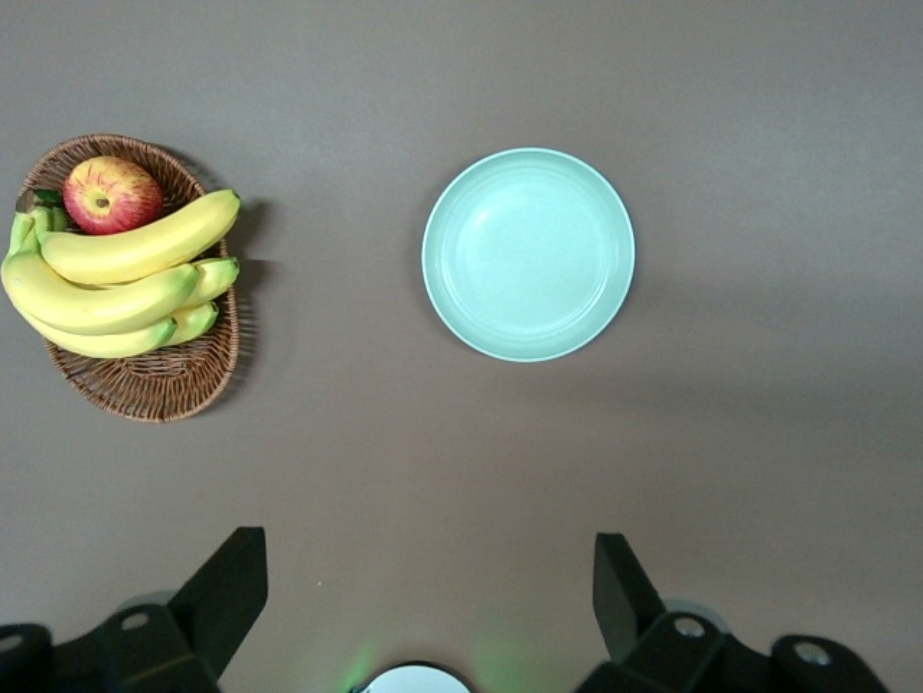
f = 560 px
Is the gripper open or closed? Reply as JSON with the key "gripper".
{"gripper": "open"}
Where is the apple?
The apple is in the wicker basket, next to the bananas.
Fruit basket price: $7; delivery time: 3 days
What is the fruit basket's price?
The fruit basket's price is $7.
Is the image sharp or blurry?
Mostly sharp
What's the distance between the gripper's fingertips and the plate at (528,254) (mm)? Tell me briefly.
Distance is 420 mm.
